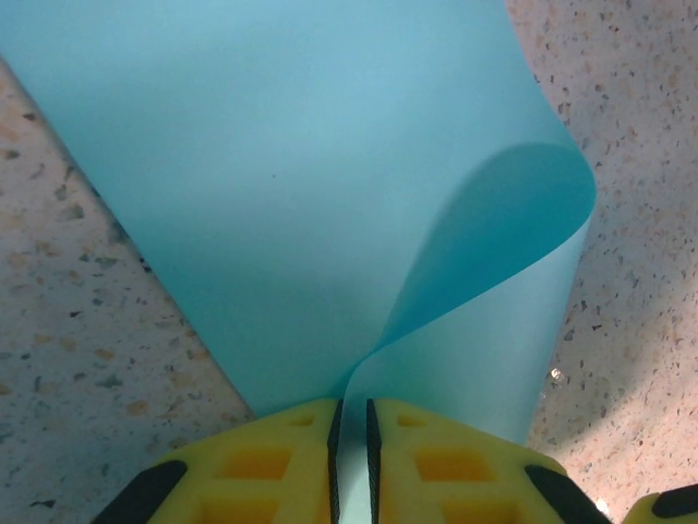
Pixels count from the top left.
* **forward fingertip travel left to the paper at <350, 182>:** 0.7 in
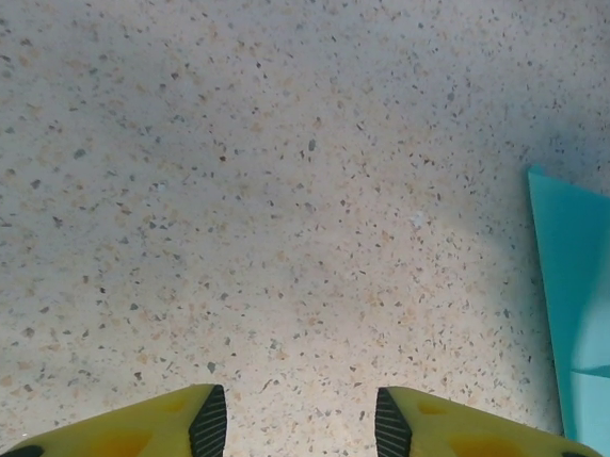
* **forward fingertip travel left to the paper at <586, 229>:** 6.0 in
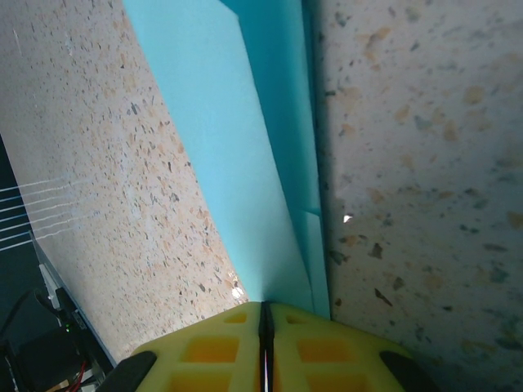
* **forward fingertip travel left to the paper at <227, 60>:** 0.6 in
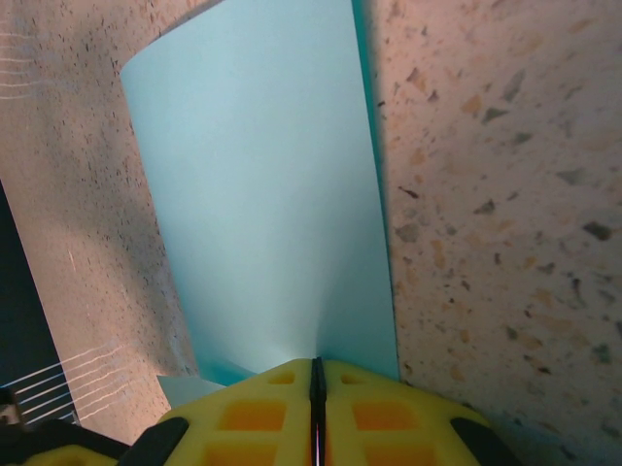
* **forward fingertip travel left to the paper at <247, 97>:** 1.1 in
